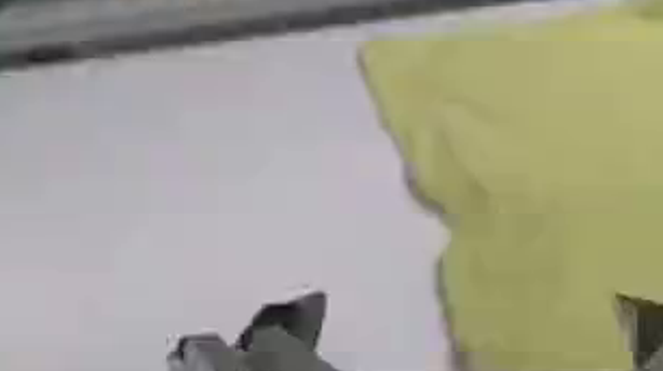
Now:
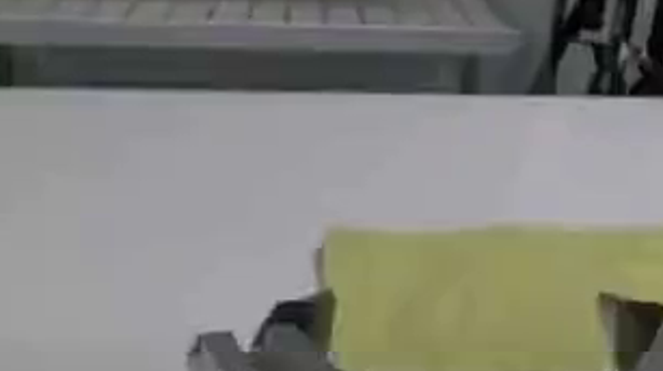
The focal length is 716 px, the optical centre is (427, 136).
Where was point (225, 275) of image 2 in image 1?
[261, 182]
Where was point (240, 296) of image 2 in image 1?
[275, 197]
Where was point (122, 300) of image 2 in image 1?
[169, 213]
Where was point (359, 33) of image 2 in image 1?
out of view
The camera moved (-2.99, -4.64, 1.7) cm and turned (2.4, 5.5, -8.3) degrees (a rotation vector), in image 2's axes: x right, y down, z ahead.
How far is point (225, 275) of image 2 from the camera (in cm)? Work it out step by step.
Same point in image 1: (261, 182)
Lens distortion: small
Corrected for the turn = (261, 182) rotated by (-2.4, -5.5, 8.3) degrees = (179, 184)
Disparity in y = 184 - 275 = -91 px
Pixels from centre = 184 - 136 = 48 px
Depth = (focal length × move down - pixels from centre × move ahead) / disparity = (716 × (-4.64) - 48 × 1.7) / (-91) = (-3322.24 - 81.6) / (-91) = -3403.84 / (-91) = 37.4 cm
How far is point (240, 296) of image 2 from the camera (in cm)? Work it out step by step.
Same point in image 1: (275, 197)
Lens distortion: small
Corrected for the turn = (275, 197) rotated by (-2.4, -5.5, 8.3) degrees = (191, 201)
Disparity in y = 201 - 296 = -95 px
Pixels from centre = 201 - 136 = 65 px
Depth = (focal length × move down - pixels from centre × move ahead) / disparity = (716 × (-4.64) - 65 × 1.7) / (-95) = (-3322.24 - 110.5) / (-95) = -3432.74 / (-95) = 36.1 cm
